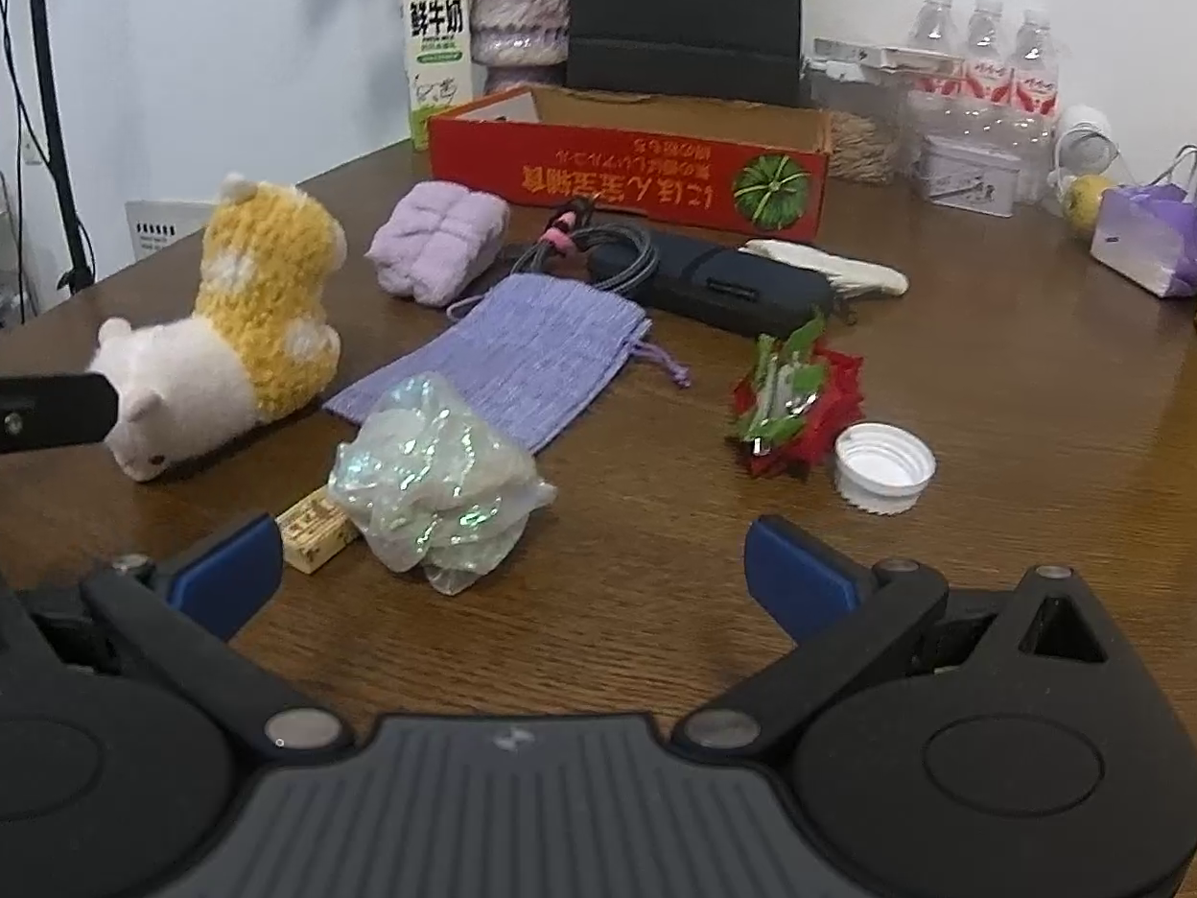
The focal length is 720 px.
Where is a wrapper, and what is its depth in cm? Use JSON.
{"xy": [443, 485], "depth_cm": 19.9}
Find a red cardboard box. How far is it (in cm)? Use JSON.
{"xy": [630, 174], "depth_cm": 53.1}
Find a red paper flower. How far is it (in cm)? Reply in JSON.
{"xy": [798, 409], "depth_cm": 25.6}
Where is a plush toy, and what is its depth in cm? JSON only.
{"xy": [227, 332], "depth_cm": 27.4}
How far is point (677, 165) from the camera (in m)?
0.513
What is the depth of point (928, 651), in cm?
7.6
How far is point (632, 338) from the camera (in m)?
0.349
